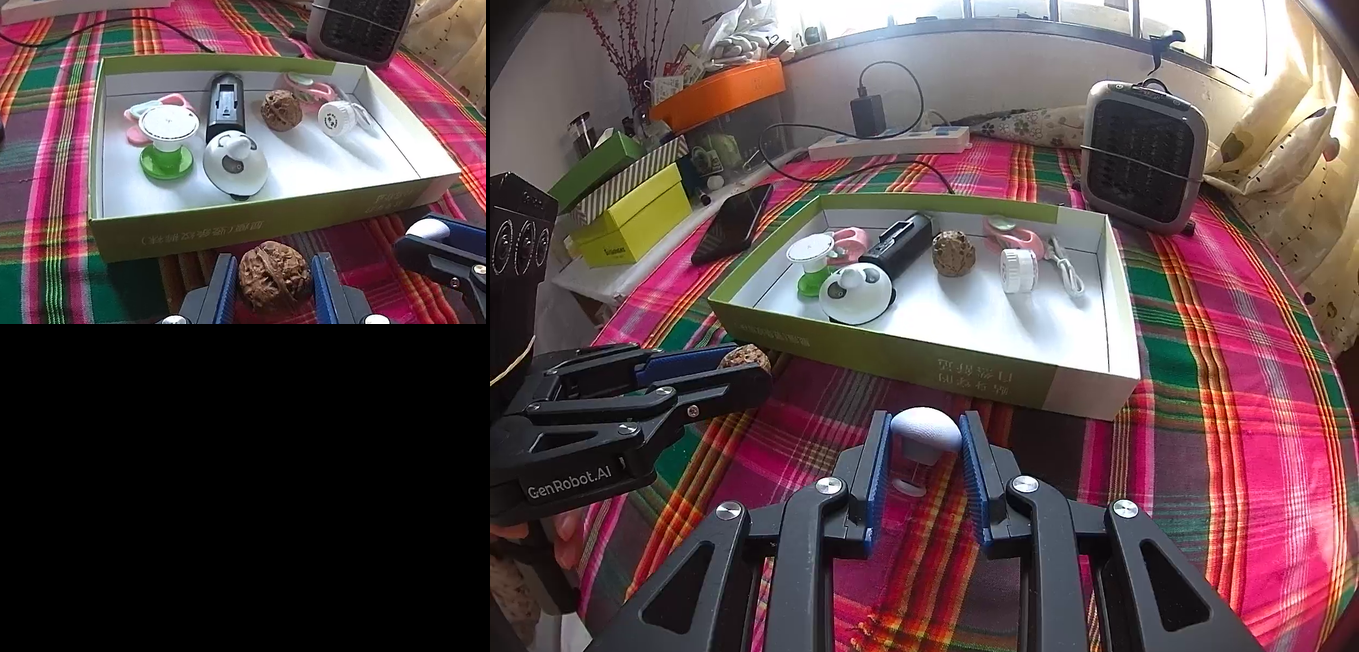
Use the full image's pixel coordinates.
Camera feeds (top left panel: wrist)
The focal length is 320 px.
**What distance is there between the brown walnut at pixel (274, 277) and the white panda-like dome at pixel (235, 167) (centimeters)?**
about 8.4cm

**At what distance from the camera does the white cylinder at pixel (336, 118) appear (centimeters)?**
about 24.0cm

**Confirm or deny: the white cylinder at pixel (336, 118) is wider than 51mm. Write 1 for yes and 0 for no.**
0

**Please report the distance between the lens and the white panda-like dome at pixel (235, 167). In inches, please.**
about 6.9in

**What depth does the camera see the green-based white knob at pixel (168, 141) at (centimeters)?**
about 15.7cm

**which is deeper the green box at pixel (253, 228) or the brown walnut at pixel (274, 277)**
the green box

